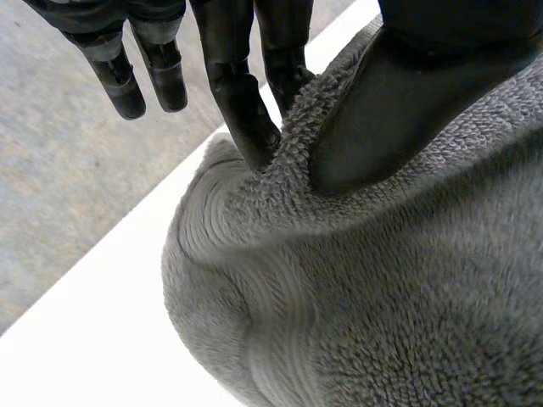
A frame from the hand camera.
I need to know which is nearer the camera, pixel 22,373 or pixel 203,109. pixel 22,373
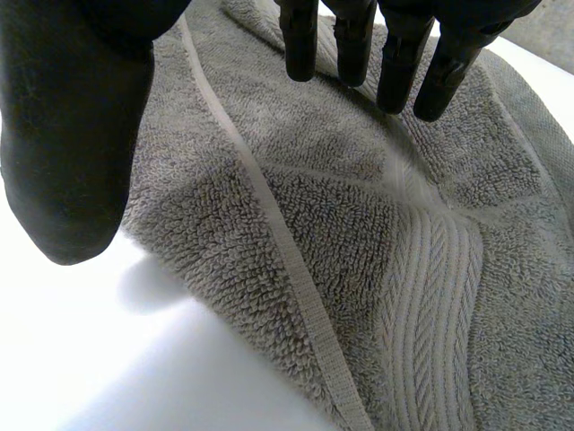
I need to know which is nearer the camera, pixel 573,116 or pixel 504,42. pixel 573,116
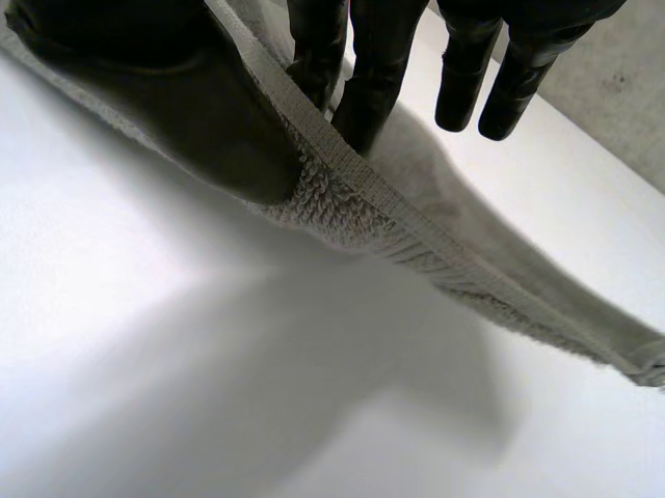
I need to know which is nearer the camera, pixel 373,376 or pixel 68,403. pixel 68,403
